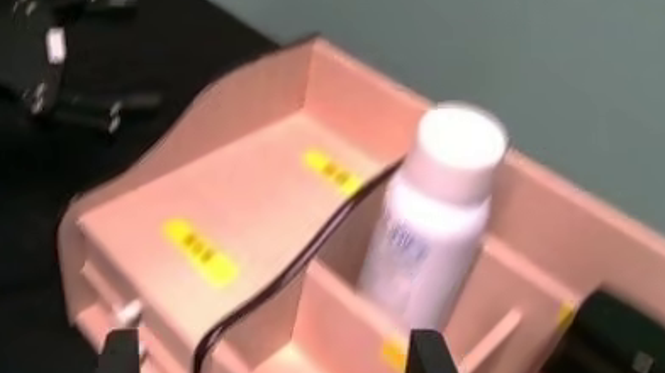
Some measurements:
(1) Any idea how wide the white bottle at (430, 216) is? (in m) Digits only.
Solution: 0.041
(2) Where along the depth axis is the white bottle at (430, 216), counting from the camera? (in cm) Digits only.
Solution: 26.5
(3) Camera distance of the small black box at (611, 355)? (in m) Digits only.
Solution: 0.241
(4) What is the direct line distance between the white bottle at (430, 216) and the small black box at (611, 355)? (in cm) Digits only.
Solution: 8.0
